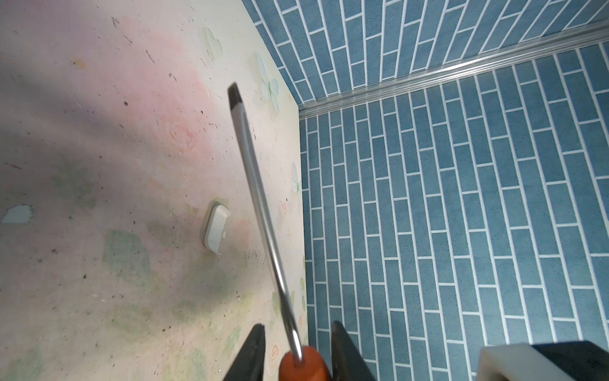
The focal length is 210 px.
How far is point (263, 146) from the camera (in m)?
0.422
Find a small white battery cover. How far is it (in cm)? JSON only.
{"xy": [216, 231], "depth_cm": 26.9}
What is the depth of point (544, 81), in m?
0.533
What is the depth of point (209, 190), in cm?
26.8
